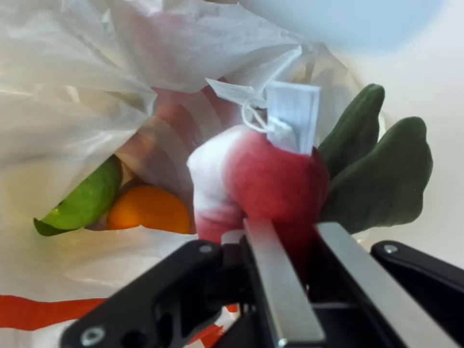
the white tag @ (x=292, y=98) breadth: 0.018 m
which farther the white tag @ (x=292, y=98) vs the orange fruit: The orange fruit
length (the orange fruit): 0.067 m
